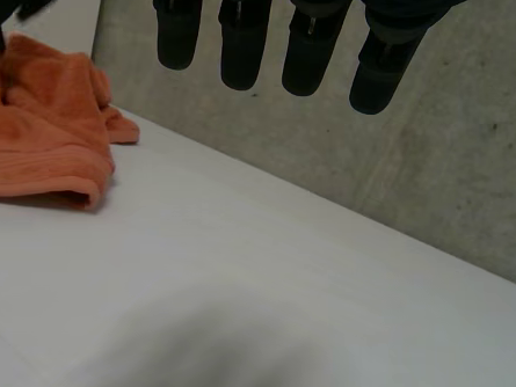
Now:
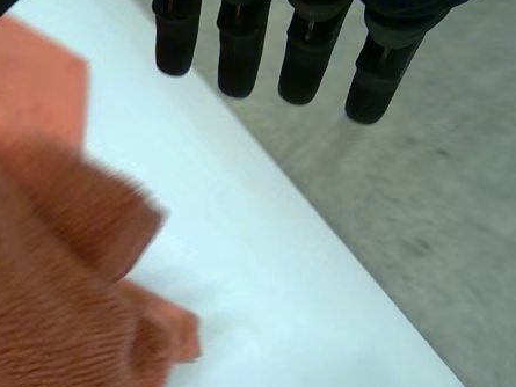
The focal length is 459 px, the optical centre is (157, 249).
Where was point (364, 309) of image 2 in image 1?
out of view
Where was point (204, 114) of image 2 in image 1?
[256, 187]
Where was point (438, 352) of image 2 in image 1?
out of view
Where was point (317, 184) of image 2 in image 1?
[404, 211]
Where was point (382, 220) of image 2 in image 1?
[501, 221]
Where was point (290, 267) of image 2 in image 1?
[447, 313]
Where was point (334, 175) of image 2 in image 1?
[420, 194]
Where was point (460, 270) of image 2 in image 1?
out of view
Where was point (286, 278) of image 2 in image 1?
[456, 329]
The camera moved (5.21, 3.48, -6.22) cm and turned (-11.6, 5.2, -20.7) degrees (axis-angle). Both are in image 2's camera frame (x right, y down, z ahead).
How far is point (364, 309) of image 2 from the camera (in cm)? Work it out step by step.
In image 1: out of view, so can't triangulate
Estimated depth ≈ 53.7 cm
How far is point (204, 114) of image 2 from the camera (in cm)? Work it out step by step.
In image 1: (256, 187)
Lens distortion: small
Corrected for the turn = (256, 187) rotated by (11.6, -5.2, 20.7) degrees = (250, 126)
Parallax in x = 250 − 204 = 46 px
Pixels from centre = 250 − 157 = 93 px
Depth = (focal length × move right − pixels from centre × move ahead) ÷ parallax = (459 × 5.21 − 93 × (-6.22)) ÷ 46 = (2391.39 − (-578.46)) ÷ 46 = 2969.85 ÷ 46 = 64.6 cm
